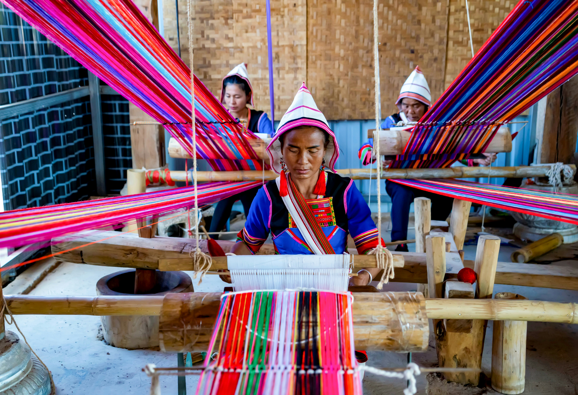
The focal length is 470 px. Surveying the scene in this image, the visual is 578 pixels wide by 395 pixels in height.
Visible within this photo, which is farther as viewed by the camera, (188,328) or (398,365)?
(398,365)

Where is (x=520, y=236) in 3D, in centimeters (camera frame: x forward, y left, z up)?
(407, -201, -34)

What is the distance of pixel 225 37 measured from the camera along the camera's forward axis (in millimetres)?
4449

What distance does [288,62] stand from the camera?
14.7ft

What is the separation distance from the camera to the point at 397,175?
2.83m

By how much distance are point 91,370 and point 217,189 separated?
1.05 m

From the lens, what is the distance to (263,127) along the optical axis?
3395 mm

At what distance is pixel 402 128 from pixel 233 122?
0.98 metres

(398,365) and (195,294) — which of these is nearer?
(195,294)

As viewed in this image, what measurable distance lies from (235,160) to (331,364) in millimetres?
1852

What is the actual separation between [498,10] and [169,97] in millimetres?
3616

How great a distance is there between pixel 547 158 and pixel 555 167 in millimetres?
527

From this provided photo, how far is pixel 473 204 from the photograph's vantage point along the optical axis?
4.85 metres

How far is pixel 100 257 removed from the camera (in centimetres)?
214

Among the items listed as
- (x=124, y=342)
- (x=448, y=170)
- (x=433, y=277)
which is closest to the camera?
(x=433, y=277)

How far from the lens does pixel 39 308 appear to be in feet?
5.33

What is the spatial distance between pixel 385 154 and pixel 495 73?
73 centimetres

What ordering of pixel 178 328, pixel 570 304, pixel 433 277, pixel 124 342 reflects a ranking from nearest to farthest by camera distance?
pixel 178 328 < pixel 570 304 < pixel 433 277 < pixel 124 342

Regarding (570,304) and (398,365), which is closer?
(570,304)

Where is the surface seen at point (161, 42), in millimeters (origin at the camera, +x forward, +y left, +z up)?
(1826, 497, 605)

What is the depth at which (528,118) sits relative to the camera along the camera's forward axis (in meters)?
4.67

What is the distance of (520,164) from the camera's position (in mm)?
4746

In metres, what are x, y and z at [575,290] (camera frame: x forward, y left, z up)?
(2.64, -1.61, -0.52)
